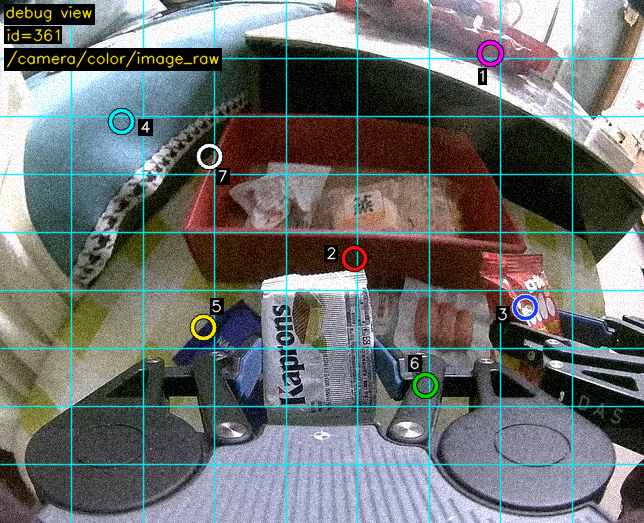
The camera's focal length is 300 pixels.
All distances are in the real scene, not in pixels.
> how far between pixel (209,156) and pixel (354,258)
Approx. 24.8 centimetres.
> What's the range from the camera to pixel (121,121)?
Approx. 19.6 centimetres.
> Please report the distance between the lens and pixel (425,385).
Approx. 8.0 centimetres.
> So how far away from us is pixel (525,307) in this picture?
Approx. 14.5 centimetres.
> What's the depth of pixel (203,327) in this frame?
Approx. 22.3 centimetres.
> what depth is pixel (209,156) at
Approx. 34.7 centimetres.
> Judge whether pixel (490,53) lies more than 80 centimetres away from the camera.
No.
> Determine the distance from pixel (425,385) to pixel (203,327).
Approx. 18.8 centimetres.
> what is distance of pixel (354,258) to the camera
Approx. 22.7 centimetres.
